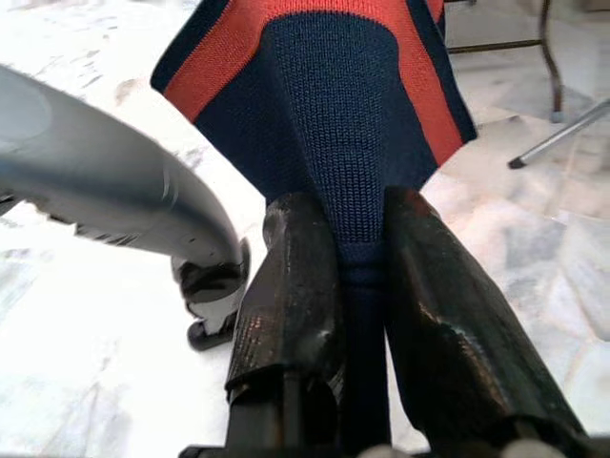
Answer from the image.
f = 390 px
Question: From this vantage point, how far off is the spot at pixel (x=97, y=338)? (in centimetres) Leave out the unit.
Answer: 79.4

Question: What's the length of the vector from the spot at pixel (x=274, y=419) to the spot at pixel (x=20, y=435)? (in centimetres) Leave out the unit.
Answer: 89.2

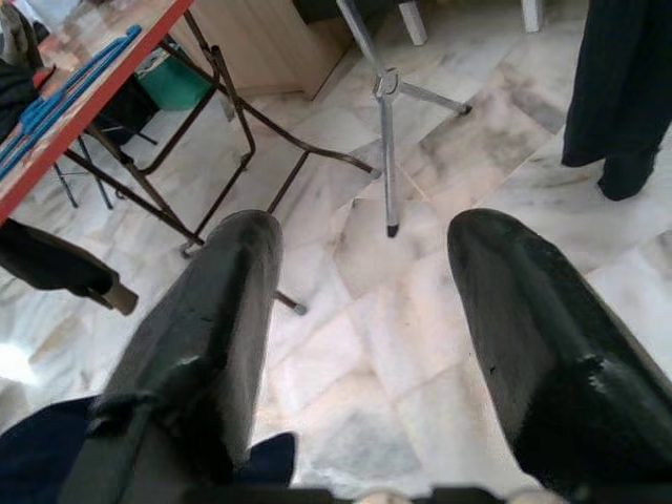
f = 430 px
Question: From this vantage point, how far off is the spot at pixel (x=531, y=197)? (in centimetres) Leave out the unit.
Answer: 93.1

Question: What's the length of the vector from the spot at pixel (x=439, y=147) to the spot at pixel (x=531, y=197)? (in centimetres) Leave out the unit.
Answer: 31.1

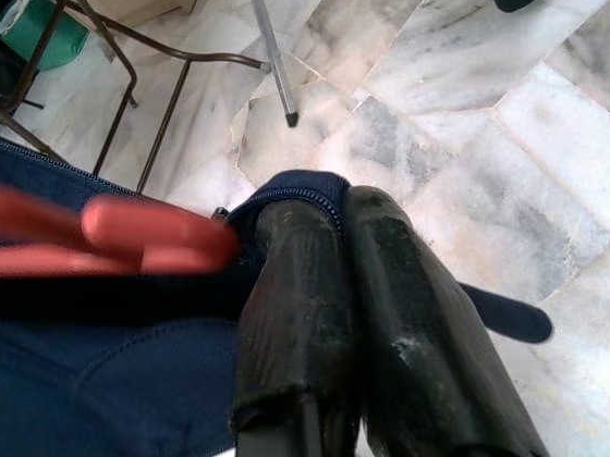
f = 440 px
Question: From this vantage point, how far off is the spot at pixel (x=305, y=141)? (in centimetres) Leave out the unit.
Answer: 97.9

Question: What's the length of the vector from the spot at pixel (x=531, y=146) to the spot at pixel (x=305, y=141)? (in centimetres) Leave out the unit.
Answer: 45.4

